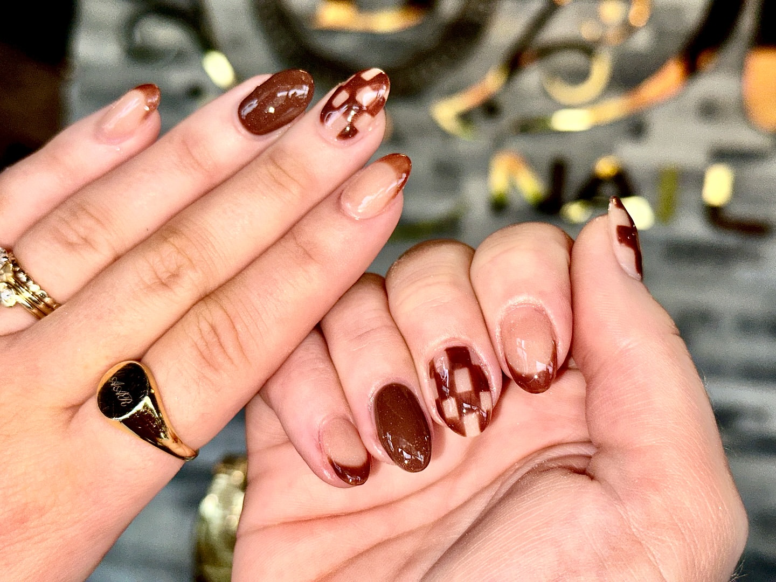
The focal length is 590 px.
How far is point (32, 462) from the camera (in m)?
0.10
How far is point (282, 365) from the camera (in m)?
0.11
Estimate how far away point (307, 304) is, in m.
0.11
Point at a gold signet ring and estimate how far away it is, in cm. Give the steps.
Pixel: (139, 407)
Edges: (108, 370), (185, 460)
Size in the image = sqrt((185 - 108)**2 + (460 - 370)**2) = 118 px
Actual size ~ 2.0 cm
Distance = focal length * actual size / size in the image = 590 * 2.0 / 118 = 10.0 cm
